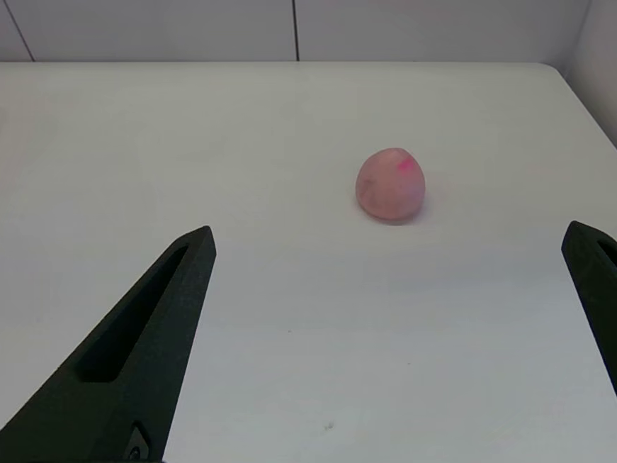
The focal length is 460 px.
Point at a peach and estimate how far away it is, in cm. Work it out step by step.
Position in the image: (390, 185)
Endpoints: (387, 221), (394, 147)
Apparent size = sqrt((394 - 387)^2 + (221 - 147)^2) = 74 px
Actual size ≈ 6.3 cm
Depth = focal length * actual size / apparent size = 460 * 6.3 / 74 = 39.2 cm
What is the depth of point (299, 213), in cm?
40.0
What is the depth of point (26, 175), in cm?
45.1
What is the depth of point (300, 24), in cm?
62.8
